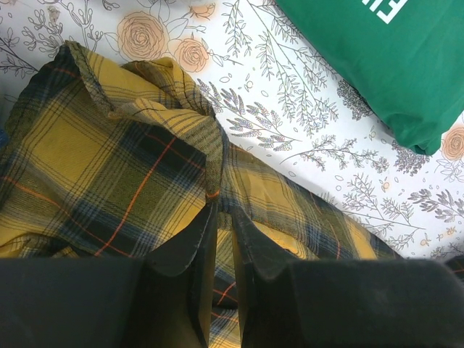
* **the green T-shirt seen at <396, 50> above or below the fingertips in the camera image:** above
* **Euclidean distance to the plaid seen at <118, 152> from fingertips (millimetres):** 123
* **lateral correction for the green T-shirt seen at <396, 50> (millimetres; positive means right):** 135
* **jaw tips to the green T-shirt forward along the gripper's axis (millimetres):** 137
